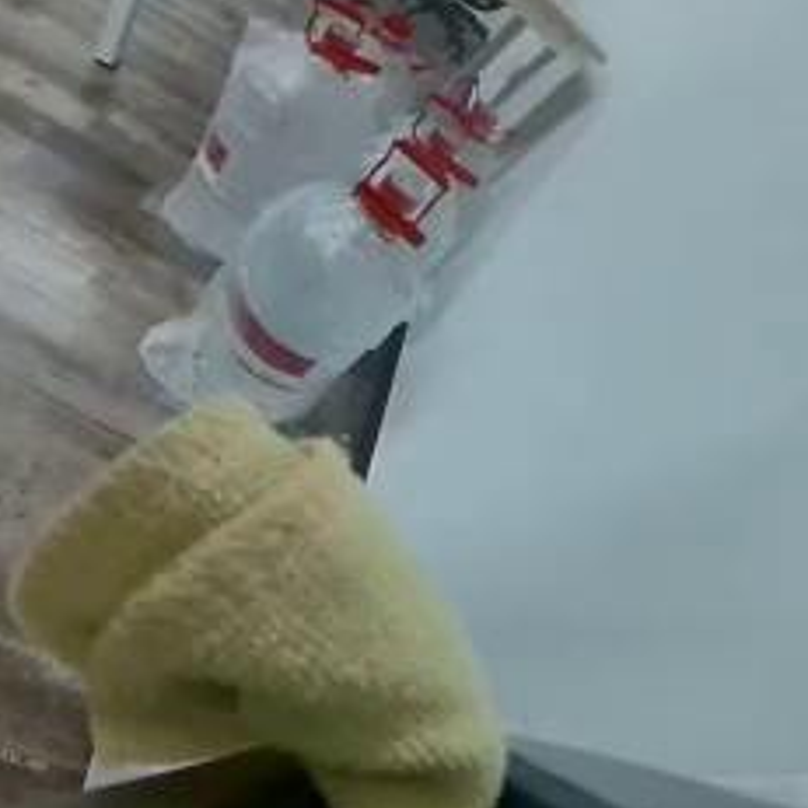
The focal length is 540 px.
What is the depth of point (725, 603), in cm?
36.3
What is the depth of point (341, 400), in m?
1.104
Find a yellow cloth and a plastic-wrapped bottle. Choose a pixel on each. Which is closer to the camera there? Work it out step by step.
Yellow cloth: pixel (232, 599), depth ≈ 7.3 cm
Plastic-wrapped bottle: pixel (327, 274), depth ≈ 68.9 cm
Comparison: 7.3 < 68.9
Closer: yellow cloth
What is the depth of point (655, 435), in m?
0.497
